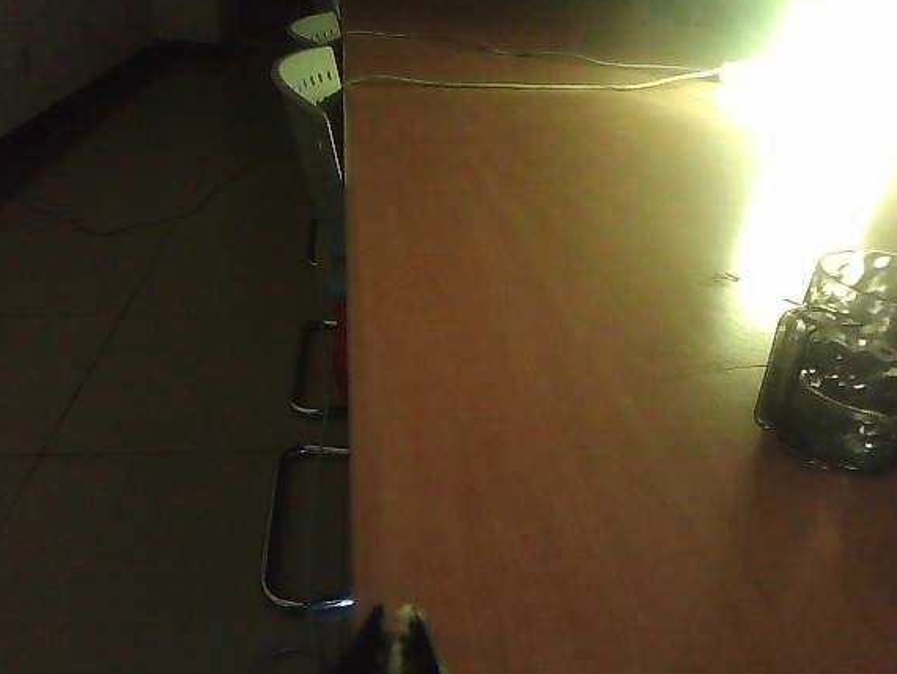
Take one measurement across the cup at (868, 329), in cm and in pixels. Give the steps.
True span ≈ 12.2 cm
Opposite edges: (831, 467), (890, 252)
Span in pixels = √((890 - 831)² + (467 - 252)²) = 223 px
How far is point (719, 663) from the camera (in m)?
0.265
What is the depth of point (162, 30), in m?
5.218
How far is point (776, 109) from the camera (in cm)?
132.8
